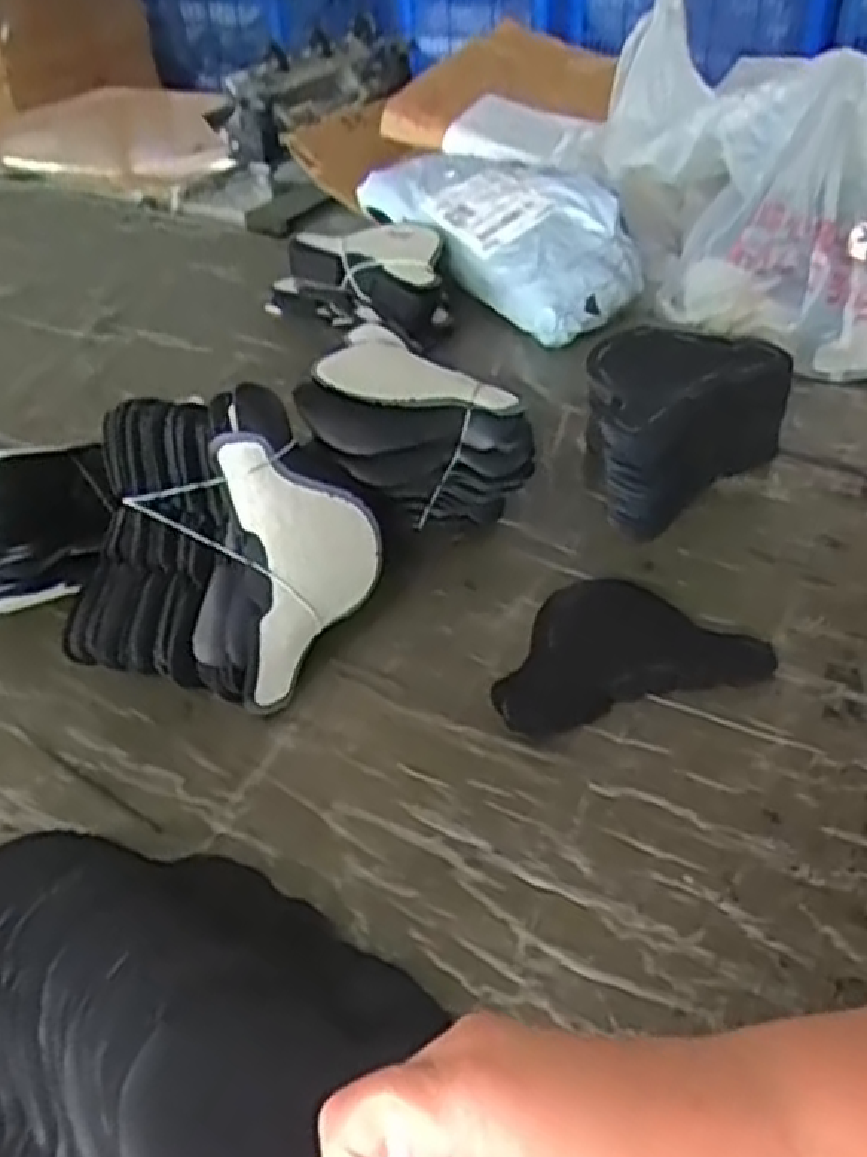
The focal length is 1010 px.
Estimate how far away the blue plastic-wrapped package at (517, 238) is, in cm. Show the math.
Edge pixels: (407, 158), (611, 318)
Real size ≈ 21.6 cm
Size in the image = √((611 − 407)² + (318 − 158)²) = 259 px
Distance from the camera = focal length × real size ÷ size in the image = 1010 × 21.6 ÷ 259 = 84.2 cm
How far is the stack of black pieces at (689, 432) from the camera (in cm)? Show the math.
Edge pixels: (648, 325), (648, 539)
Real size ≈ 13.4 cm
Size in the image = 539 − 325 = 214 px
Distance from the camera = focal length × real size ÷ size in the image = 1010 × 13.4 ÷ 214 = 63.2 cm
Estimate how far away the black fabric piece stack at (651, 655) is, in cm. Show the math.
Edge pixels: (499, 715), (770, 644)
Real size ≈ 14.8 cm
Size in the image = √((770 − 499)² + (715 − 644)²) = 280 px
Distance from the camera = focal length × real size ÷ size in the image = 1010 × 14.8 ÷ 280 = 53.4 cm
